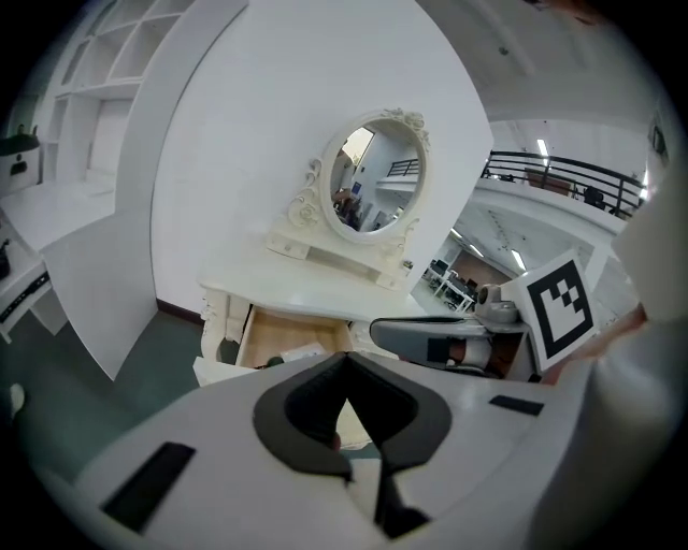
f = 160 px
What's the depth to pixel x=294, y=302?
I'd say 0.43 meters.

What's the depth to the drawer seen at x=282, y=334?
I'd say 0.48 meters.

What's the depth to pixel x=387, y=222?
I'd say 0.83 meters.

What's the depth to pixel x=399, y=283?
I'd say 0.86 meters.

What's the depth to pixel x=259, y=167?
I'd say 0.56 meters.

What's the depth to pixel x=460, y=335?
I'd say 0.10 meters.

